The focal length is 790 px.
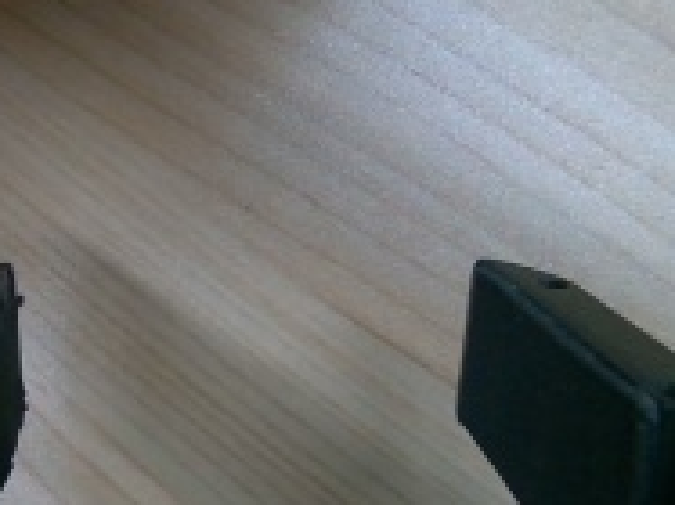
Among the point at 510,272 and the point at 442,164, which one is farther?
the point at 442,164

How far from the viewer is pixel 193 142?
0.415ft

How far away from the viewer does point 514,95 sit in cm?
13.5

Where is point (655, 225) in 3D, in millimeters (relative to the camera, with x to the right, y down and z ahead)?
(48, -4, 135)

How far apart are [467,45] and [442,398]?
0.057 metres

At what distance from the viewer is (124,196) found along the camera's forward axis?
0.406ft

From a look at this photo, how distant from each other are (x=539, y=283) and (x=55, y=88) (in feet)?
0.265

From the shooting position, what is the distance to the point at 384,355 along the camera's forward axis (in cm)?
12.7

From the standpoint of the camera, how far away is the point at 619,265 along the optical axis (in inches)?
5.27

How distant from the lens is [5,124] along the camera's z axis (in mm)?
122

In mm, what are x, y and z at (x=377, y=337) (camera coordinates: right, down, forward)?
(6, 13, 127)

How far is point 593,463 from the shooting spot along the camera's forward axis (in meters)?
0.079

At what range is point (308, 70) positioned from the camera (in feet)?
0.428

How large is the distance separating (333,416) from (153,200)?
4.5 cm

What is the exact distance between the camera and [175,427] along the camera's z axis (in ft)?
0.397

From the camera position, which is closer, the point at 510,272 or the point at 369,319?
the point at 510,272

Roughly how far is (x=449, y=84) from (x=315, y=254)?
35 mm

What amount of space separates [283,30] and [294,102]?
12mm

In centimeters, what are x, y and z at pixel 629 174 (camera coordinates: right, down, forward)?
(4.5, -1.2, 13.6)

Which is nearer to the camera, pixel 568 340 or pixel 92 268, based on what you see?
pixel 568 340
